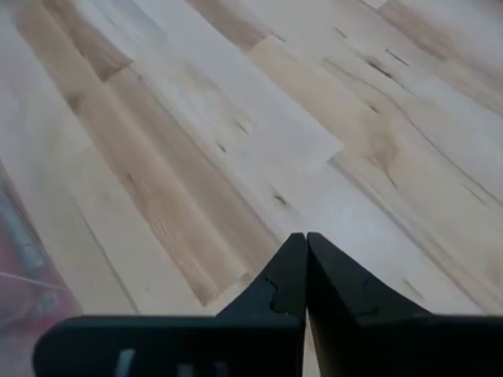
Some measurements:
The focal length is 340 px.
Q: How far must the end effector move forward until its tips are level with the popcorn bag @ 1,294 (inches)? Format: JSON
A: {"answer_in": 5.4}
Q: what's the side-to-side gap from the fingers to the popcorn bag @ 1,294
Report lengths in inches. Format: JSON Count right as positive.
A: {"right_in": -9.6}
